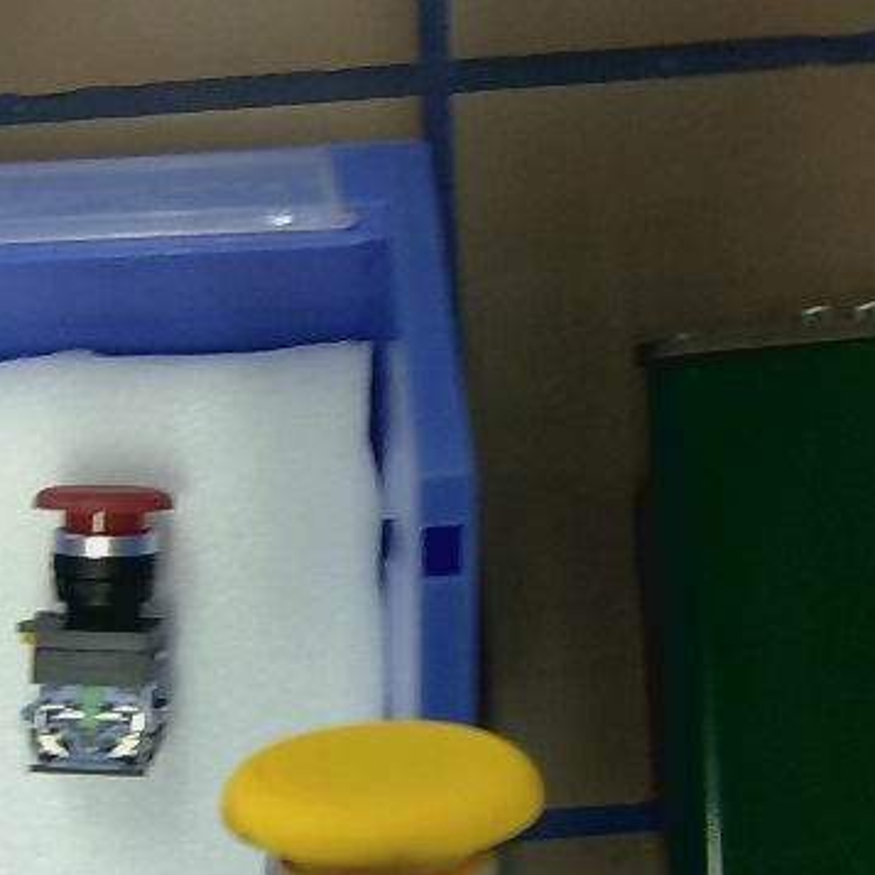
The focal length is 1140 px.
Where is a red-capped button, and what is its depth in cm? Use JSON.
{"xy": [94, 508], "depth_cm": 30.0}
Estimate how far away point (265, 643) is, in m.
0.336
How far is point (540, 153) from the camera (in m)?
0.359
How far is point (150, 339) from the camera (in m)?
0.331
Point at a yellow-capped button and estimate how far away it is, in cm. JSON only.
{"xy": [376, 805], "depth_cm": 13.6}
